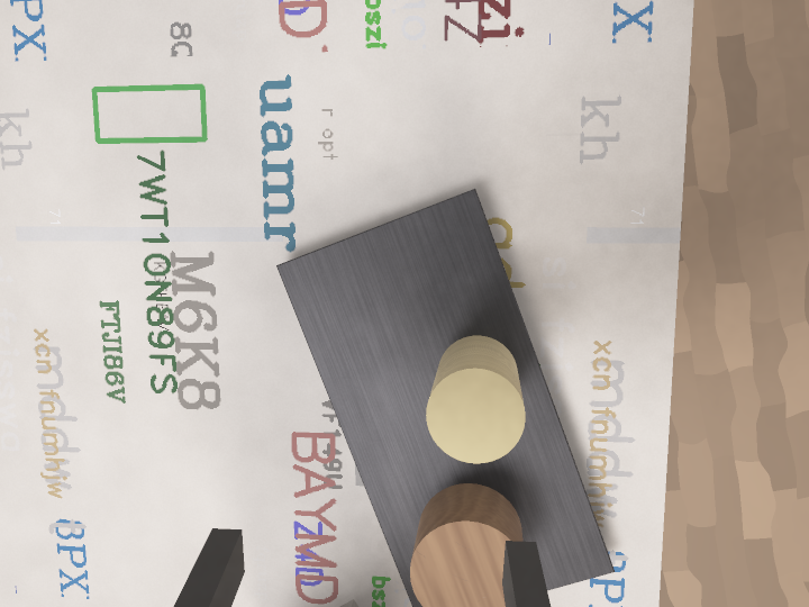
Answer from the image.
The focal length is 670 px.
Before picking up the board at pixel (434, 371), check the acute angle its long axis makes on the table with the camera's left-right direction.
~69 degrees.

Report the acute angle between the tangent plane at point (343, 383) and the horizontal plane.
~0 degrees.

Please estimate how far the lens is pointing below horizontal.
~79 degrees.

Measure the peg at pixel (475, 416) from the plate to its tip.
~5 centimeters.

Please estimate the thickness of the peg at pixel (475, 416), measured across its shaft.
~3 centimeters.

